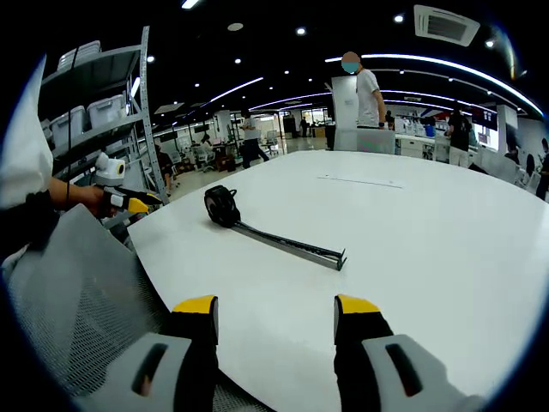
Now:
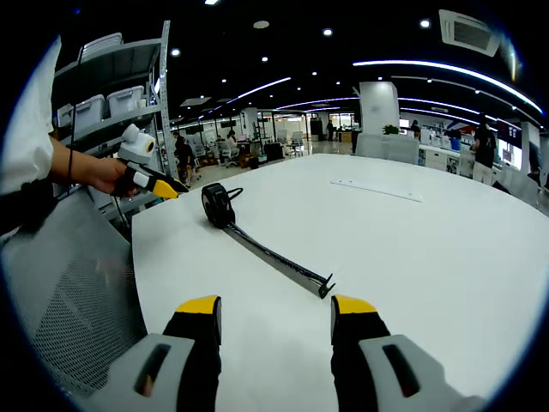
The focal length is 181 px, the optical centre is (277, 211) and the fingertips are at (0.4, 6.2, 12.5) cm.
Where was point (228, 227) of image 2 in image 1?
[236, 225]
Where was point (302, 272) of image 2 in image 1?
[318, 252]
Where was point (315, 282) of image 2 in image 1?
[330, 259]
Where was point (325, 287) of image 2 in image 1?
[340, 261]
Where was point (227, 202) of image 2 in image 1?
[232, 203]
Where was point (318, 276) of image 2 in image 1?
[334, 253]
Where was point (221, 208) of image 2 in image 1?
[227, 208]
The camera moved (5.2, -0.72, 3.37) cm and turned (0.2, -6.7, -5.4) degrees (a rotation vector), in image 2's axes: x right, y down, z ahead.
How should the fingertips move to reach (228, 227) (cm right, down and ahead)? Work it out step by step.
Same point in image 1: (236, 225)
Lens distortion: small
Corrected for the turn = (236, 225) rotated by (-0.2, 6.7, 5.4) degrees = (257, 222)
Disparity in x = 257 - 228 = 29 px
Pixels from centre = 257 - 277 = -20 px
Depth = (focal length × move right - pixels from centre × move ahead) / disparity = (181 × 5.2 - (-20) × 3.37) / 29 = (941.2 - (-67.4)) / 29 = 1008.6 / 29 = 34.8 cm
Right of the camera ≈ -9.6 cm
Down from the camera ≈ 3.0 cm
From the fingertips = (right, down, depth) - fingertips = (-9.6, 3.0, 34.8) - (0.4, 6.2, 12.5) = (-10.0, -3.2, 22.3) cm
Between the fingers? no
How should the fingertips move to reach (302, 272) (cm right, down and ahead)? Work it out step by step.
Same point in image 1: (318, 252)
Lens distortion: small
Corrected for the turn = (318, 252) rotated by (-0.2, 6.7, 5.4) degrees = (337, 259)
Disparity in x = 337 - 302 = 35 px
Pixels from centre = 337 - 277 = 60 px
Depth = (focal length × move right - pixels from centre × move ahead) / disparity = (181 × 5.2 - 60 × 3.37) / 35 = (941.2 - 202.2) / 35 = 739 / 35 = 21.1 cm
Right of the camera ≈ 3.0 cm
Down from the camera ≈ 7.4 cm
From the fingertips = (right, down, depth) - fingertips = (3.0, 7.4, 21.1) - (0.4, 6.2, 12.5) = (2.6, 1.2, 8.6) cm
Between the fingers? no
